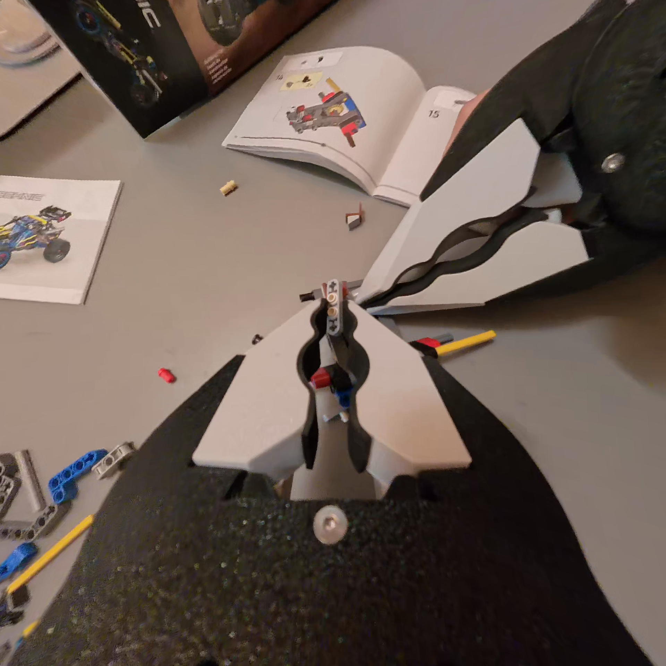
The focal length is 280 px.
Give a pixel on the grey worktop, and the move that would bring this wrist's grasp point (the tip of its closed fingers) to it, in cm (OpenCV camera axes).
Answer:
(187, 288), offset (-10.1, -1.7, 4.2)

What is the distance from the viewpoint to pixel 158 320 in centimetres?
19.0

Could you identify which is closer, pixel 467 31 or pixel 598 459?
pixel 598 459

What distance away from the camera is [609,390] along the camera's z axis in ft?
0.50

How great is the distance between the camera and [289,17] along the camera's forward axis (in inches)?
9.19

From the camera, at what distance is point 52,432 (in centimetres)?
17.7

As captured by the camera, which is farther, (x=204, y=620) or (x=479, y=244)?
(x=479, y=244)

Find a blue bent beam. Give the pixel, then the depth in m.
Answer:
(73, 475), 0.161 m

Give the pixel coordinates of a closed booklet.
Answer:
[53,234]

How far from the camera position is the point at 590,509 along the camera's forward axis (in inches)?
5.52

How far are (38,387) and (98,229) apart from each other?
4.70 inches

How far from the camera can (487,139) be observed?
10.3 cm

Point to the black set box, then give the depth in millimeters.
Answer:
(143, 53), 191 millimeters

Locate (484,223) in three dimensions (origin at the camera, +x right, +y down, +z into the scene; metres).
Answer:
(0.091, -0.066, 0.168)

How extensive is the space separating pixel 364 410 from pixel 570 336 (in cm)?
15.6

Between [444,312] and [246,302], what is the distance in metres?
0.13

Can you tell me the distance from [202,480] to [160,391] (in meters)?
0.14

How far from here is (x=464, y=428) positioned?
72mm

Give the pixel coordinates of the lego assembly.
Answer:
(333, 309)

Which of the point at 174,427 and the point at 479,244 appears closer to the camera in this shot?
the point at 174,427

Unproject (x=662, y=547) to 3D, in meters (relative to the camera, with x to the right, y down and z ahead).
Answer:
(0.157, 0.103, 0.134)

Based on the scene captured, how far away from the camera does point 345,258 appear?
189 mm
